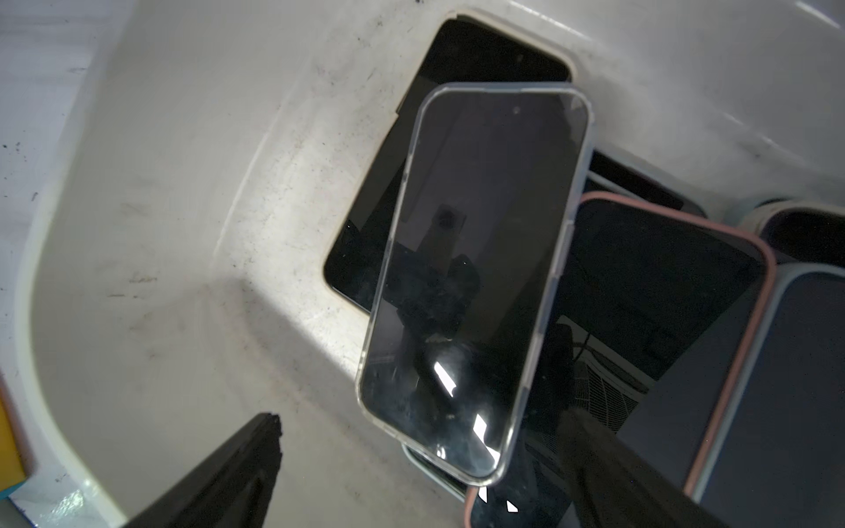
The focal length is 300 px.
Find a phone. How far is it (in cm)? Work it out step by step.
Pixel: (500, 151)
Opposite edges: (385, 252), (553, 292)
Apparent size = sqrt((553 - 385)**2 + (292 - 252)**2) = 173 px
Actual size ~ 8.0 cm
Depth = focal length * actual size / apparent size = 300 * 8.0 / 173 = 13.9 cm
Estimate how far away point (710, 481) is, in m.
0.120
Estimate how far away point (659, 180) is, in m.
0.141
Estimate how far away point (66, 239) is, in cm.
12.1
